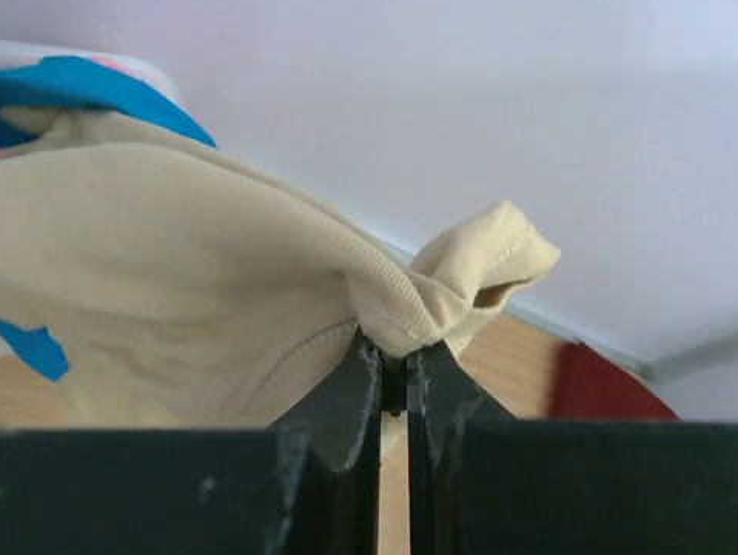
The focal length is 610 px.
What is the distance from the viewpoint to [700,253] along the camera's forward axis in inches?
30.51

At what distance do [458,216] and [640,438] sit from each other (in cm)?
74.2

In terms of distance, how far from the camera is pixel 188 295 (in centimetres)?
17.1

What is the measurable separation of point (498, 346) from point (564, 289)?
138mm

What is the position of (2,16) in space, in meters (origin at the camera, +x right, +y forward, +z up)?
(-0.346, 0.584, 0.248)

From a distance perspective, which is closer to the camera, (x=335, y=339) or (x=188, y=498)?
(x=188, y=498)

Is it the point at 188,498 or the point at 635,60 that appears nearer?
the point at 188,498

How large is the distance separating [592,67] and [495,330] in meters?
0.41

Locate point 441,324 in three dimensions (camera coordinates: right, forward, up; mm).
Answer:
(16, 130, -10)

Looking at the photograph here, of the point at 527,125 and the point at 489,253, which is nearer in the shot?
the point at 489,253

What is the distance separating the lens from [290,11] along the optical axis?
1.780 ft

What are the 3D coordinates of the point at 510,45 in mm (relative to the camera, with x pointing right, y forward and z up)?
(131, 543, 215)

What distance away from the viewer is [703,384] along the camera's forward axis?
99.0 centimetres

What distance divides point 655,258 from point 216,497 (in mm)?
858

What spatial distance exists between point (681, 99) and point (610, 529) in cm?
64.4

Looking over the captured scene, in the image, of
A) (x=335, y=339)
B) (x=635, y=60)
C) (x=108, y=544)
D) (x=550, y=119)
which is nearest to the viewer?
(x=108, y=544)

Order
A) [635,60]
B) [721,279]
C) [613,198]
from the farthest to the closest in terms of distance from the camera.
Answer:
[721,279] > [613,198] > [635,60]

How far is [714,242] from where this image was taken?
753mm

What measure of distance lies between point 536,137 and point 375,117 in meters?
0.17

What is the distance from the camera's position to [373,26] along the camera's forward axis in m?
0.55

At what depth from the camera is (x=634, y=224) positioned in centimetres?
73.8

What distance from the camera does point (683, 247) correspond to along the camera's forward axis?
2.513 feet

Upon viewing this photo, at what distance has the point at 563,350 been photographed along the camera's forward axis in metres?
0.92
